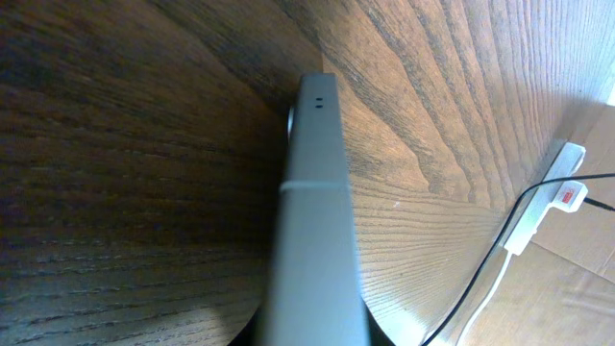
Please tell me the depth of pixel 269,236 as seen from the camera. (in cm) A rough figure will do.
9 cm.
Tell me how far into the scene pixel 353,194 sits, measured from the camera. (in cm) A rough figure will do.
11 cm.
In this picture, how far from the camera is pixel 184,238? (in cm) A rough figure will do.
7 cm.
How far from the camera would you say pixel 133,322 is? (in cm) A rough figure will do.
7 cm.
